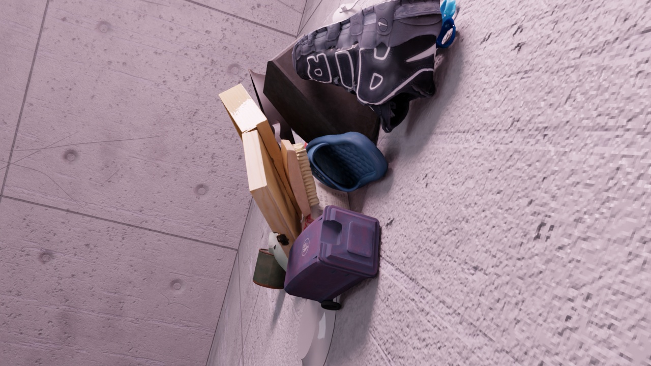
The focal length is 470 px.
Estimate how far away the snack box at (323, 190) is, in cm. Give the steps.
Endpoints: (303, 142), (308, 224)
Actual size: about 14.8 cm
Apparent size = sqrt((308 - 303)^2 + (224 - 142)^2) = 82 px
Distance = focal length * actual size / apparent size = 470 * 14.8 / 82 = 84.8 cm
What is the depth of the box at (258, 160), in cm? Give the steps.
Endpoints: (233, 86), (288, 257)
Actual size: about 30.4 cm
Apparent size = sqrt((288 - 233)^2 + (257 - 86)^2) = 180 px
Distance = focal length * actual size / apparent size = 470 * 30.4 / 180 = 79.4 cm
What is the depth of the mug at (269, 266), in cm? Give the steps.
Endpoints: (267, 250), (259, 285)
Actual size: about 8.9 cm
Apparent size = sqrt((267 - 259)^2 + (285 - 250)^2) = 36 px
Distance = focal length * actual size / apparent size = 470 * 8.9 / 36 = 116.2 cm
